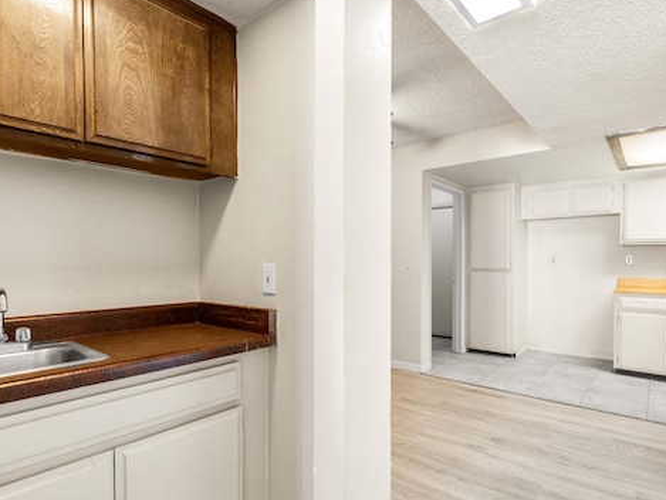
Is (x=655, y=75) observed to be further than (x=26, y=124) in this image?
Yes

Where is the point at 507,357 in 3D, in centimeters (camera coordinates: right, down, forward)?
(222, 136, 442)

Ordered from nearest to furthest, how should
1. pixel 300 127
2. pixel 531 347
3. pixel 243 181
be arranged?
pixel 300 127 < pixel 243 181 < pixel 531 347

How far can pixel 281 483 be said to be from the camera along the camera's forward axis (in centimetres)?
146

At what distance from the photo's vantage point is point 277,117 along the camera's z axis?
1.55 metres

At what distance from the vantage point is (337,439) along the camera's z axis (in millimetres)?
1135

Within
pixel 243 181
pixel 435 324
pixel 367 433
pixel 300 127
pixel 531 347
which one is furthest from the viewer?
pixel 435 324

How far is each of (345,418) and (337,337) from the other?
0.25m

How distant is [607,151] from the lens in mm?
3176

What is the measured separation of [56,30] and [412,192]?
330cm

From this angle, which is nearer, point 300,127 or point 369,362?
point 369,362

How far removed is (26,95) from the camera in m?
1.32

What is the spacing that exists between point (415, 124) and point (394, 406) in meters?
2.58

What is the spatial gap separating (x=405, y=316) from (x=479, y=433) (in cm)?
175

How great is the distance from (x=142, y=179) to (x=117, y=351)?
86 cm

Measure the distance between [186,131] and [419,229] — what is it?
288cm

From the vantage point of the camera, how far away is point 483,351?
4645mm

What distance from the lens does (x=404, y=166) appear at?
421 cm

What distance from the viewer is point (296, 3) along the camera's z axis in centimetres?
150

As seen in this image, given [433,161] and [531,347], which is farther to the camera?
[531,347]

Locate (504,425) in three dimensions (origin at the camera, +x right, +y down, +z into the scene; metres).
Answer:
(1.27, 1.29, 2.56)

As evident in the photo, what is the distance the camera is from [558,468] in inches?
78.6

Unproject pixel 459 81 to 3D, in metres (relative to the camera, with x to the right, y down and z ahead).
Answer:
(0.92, -1.21, 2.61)
